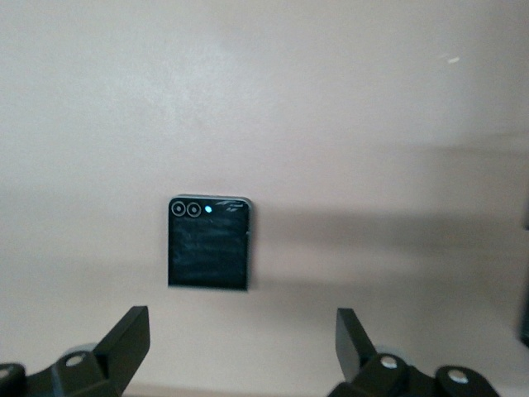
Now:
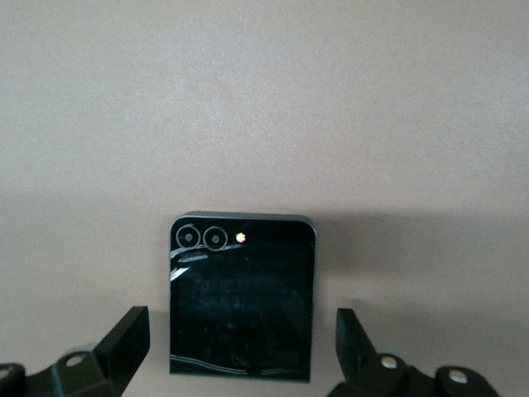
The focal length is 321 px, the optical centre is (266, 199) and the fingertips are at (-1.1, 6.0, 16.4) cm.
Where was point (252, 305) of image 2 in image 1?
[214, 248]
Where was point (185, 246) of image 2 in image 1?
[177, 214]
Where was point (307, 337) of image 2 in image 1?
[245, 266]
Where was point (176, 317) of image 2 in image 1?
[172, 254]
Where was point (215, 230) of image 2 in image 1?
[194, 204]
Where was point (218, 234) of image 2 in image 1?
[195, 207]
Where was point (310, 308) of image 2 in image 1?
[246, 248]
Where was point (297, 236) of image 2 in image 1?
[239, 208]
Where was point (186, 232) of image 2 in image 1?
[177, 206]
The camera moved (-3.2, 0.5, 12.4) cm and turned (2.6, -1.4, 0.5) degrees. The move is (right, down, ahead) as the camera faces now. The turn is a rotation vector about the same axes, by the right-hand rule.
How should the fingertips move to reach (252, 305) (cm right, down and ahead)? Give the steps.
Match in image 1: (214, 248)
Lens distortion: small
Corrected for the turn = (214, 248) rotated by (-2.6, 1.4, -0.5) degrees = (222, 263)
Disparity in y = 263 - 305 = -42 px
Pixels from centre = 263 - 199 = 64 px
Depth = (focal length * move down - pixels from centre * move ahead) / disparity = (321 * 0.5 - 64 * 12.4) / (-42) = (160.5 - 793.6) / (-42) = -633.1 / (-42) = 15.1 cm
Right of the camera = (x - centre x) * depth / focal length = (252 - 266) * 15.1 / 321 = -0.7 cm
Down from the camera = (y - centre y) * depth / focal length = (305 - 199) * 15.1 / 321 = 5.0 cm
Offset = (right, down, depth) - fingertips = (-0.7, 5.0, 15.1) - (-1.1, 6.0, 16.4) = (0.4, -1.0, -1.3) cm
Between the fingers? maybe
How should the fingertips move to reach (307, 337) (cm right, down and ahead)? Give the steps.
Match in image 1: (245, 266)
Lens distortion: small
Corrected for the turn = (245, 266) rotated by (-2.6, 1.4, -0.5) degrees = (253, 281)
Disparity in y = 281 - 337 = -56 px
Pixels from centre = 281 - 199 = 82 px
Depth = (focal length * move down - pixels from centre * move ahead) / disparity = (321 * 0.5 - 82 * 12.4) / (-56) = (160.5 - 1016.8) / (-56) = -856.3 / (-56) = 15.3 cm
Right of the camera = (x - centre x) * depth / focal length = (307 - 266) * 15.3 / 321 = 2.0 cm
Down from the camera = (y - centre y) * depth / focal length = (337 - 199) * 15.3 / 321 = 6.6 cm
Offset = (right, down, depth) - fingertips = (2.0, 6.6, 15.3) - (-1.1, 6.0, 16.4) = (3.1, 0.6, -1.1) cm
Between the fingers? maybe
